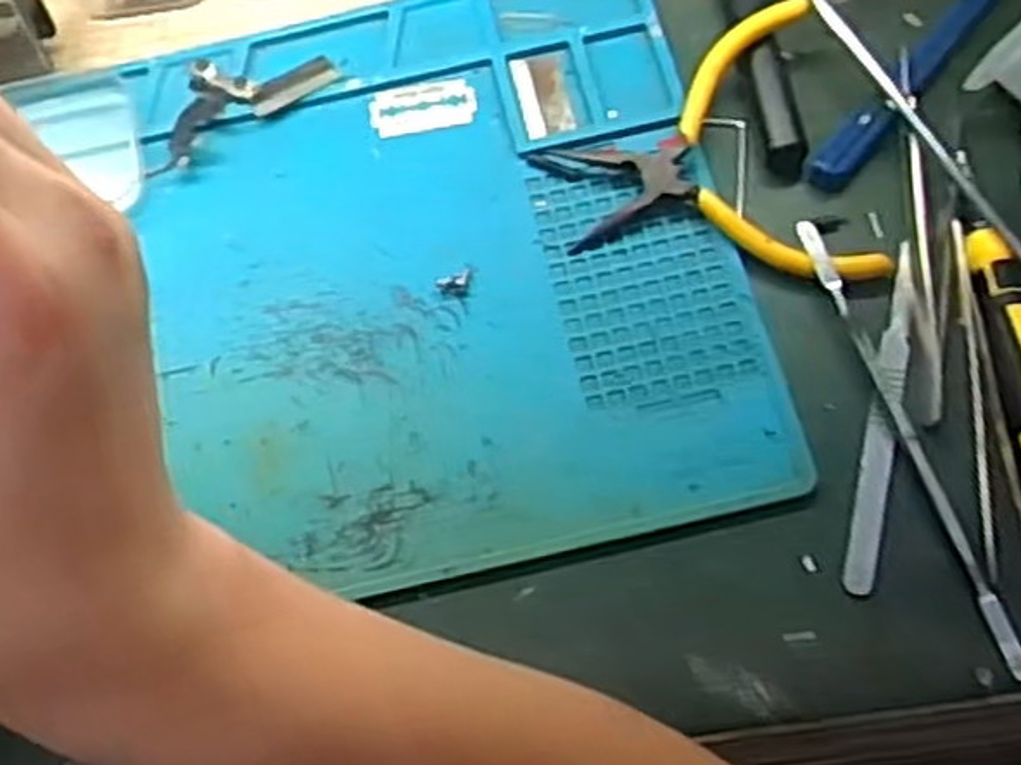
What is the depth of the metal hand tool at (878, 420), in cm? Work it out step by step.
Edges: (902, 243), (861, 598)
Physical size across the line of sight ≈ 12.4 cm
Apparent size = sqrt((902 - 861)^2 + (598 - 243)^2) = 357 px
Focal length ≈ 1180 px
Distance = focal length * physical size / apparent size = 1180 * 12.4 / 357 = 41.0 cm
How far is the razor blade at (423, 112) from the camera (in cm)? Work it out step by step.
Edges: (369, 117), (476, 96)
Physical size across the line of sight ≈ 4.5 cm
Apparent size = sqrt((476 - 369)^2 + (117 - 96)^2) = 109 px
Distance = focal length * physical size / apparent size = 1180 * 4.5 / 109 = 48.7 cm
